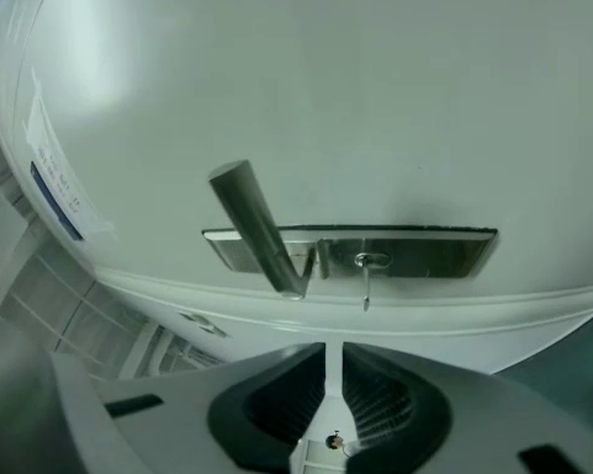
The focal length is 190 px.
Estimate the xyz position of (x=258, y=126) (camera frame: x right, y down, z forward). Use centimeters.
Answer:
(-3.1, -8.4, 13.4)

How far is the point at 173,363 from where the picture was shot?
1139 mm

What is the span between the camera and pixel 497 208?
11.1 cm

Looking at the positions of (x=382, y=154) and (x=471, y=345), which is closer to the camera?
(x=382, y=154)

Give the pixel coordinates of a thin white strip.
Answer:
[329,377]

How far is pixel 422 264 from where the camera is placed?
0.165 m

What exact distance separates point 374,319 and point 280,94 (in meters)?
0.319

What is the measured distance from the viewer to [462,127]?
88 millimetres

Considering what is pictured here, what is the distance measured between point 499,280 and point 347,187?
255 millimetres

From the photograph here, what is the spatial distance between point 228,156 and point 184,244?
177 millimetres

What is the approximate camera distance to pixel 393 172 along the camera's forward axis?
0.129m

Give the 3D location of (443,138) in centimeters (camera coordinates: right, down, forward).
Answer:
(9.9, -7.3, 9.9)

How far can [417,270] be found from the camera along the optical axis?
6.78 inches

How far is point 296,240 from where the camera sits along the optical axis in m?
0.187

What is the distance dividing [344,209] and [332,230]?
0.024m

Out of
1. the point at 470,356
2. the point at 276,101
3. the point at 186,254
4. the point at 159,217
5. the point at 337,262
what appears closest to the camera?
the point at 276,101

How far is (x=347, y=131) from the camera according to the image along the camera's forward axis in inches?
4.72

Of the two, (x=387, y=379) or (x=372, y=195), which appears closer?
(x=387, y=379)
